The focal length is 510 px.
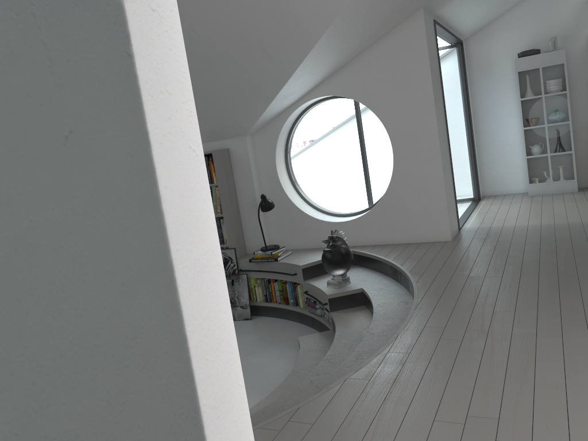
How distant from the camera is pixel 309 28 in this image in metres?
4.38

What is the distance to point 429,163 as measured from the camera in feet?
17.8

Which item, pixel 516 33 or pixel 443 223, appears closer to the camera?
pixel 443 223

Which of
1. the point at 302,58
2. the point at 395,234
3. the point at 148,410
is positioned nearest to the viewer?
the point at 148,410

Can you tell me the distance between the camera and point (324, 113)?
37430mm

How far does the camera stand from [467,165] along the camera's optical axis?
2870cm

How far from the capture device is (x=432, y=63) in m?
5.39

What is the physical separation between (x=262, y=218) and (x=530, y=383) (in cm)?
432

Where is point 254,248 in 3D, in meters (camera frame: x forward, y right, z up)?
(6.45, -0.51, -0.55)

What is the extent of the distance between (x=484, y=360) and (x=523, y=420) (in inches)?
22.8

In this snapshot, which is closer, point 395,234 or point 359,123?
point 395,234

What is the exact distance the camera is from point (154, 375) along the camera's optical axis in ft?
2.99

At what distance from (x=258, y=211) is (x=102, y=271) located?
16.6 feet

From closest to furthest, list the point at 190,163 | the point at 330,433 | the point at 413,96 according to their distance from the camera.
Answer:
1. the point at 190,163
2. the point at 330,433
3. the point at 413,96

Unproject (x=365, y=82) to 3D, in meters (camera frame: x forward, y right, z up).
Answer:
(5.58, 0.78, 1.35)

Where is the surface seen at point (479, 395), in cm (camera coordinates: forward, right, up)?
(237, 86, -89)

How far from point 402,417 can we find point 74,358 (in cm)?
187

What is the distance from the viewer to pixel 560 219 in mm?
5700

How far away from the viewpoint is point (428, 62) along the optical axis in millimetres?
5258

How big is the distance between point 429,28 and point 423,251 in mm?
2352

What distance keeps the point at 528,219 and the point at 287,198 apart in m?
2.83

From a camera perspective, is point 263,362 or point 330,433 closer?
point 330,433

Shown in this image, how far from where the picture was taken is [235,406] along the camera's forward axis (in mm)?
1122
